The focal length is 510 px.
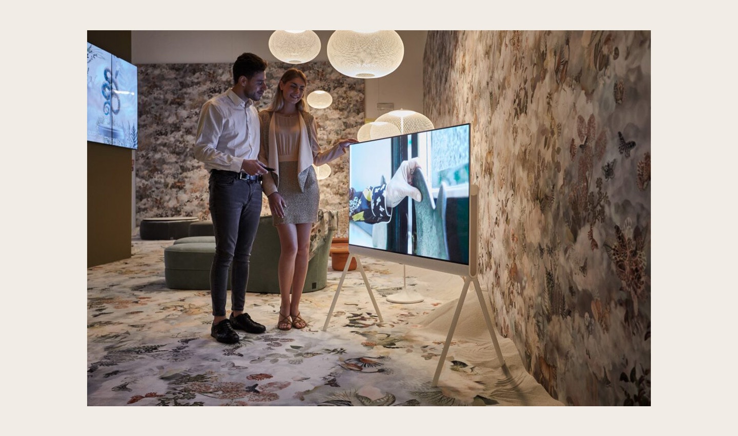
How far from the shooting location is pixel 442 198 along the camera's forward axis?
211 centimetres

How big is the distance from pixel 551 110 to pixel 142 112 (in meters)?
8.85

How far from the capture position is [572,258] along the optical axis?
5.26 ft

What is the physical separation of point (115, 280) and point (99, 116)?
178 cm

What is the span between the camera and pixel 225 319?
2.61 meters

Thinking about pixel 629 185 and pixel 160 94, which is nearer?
pixel 629 185

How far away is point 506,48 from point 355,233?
1.22 meters

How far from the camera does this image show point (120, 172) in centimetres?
557

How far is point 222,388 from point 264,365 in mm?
276

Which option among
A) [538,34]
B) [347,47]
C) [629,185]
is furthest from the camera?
[347,47]

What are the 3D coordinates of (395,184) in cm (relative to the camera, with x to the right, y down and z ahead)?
(13, -16, 242)

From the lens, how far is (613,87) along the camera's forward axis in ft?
4.29

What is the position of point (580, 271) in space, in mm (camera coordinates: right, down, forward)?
(639, 162, 1538)

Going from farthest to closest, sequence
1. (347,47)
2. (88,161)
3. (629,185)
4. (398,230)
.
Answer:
(88,161), (347,47), (398,230), (629,185)

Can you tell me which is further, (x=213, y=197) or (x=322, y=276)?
(x=322, y=276)

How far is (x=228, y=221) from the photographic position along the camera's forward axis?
2520 mm

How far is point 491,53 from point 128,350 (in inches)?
93.8

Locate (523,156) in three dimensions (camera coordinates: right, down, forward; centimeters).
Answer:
(65, -26, 215)

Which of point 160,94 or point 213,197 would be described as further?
point 160,94

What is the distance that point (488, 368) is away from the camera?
218 centimetres

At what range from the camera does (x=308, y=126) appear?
9.24ft

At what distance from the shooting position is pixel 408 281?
14.2 ft

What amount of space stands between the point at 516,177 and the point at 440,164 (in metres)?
0.40
